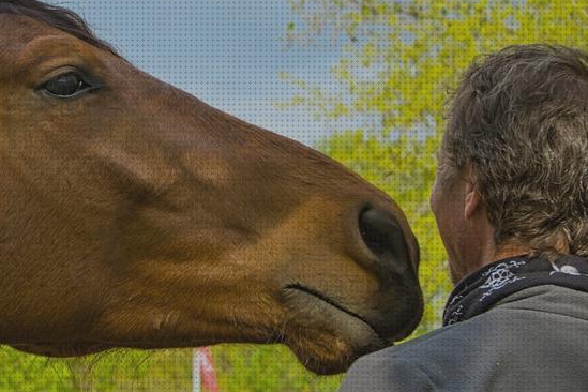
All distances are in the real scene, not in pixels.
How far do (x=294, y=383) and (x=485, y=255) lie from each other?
10.8 metres

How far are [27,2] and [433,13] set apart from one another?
7.30 meters

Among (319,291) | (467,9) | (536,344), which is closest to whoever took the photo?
(536,344)

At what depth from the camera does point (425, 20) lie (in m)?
8.62

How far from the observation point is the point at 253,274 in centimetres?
130

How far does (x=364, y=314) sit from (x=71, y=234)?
1.12ft

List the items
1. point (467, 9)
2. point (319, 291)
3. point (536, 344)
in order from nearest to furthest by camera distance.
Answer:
point (536, 344)
point (319, 291)
point (467, 9)

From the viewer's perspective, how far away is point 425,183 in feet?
26.3

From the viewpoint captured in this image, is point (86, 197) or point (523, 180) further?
point (86, 197)

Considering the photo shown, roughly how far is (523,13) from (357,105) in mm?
1333

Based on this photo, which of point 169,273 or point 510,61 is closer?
point 510,61

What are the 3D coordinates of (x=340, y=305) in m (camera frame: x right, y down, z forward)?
(0.05, 0.11, 1.24)

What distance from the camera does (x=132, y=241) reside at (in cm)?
135

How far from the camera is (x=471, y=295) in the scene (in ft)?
2.88

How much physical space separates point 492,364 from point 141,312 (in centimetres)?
60

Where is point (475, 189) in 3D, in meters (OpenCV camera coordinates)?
(0.13, -0.01, 0.90)

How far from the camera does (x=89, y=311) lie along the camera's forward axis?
4.39ft

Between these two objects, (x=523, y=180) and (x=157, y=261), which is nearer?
(x=523, y=180)

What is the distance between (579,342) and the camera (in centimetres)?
84

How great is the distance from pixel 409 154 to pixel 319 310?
707 cm

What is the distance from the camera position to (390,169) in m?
8.18

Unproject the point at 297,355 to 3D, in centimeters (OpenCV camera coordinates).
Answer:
(0, 16, 127)

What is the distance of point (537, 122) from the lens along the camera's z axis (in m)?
0.87
